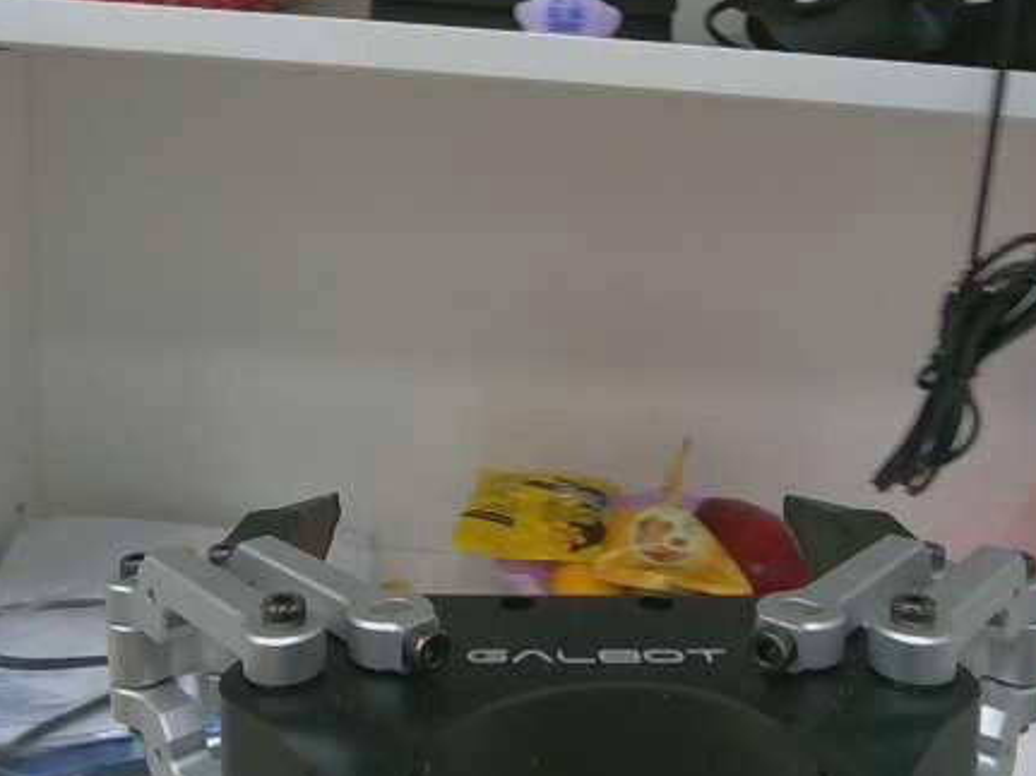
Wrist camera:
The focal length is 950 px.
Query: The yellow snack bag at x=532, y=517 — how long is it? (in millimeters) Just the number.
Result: 84
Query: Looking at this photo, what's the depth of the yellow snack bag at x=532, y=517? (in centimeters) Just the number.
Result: 56.5
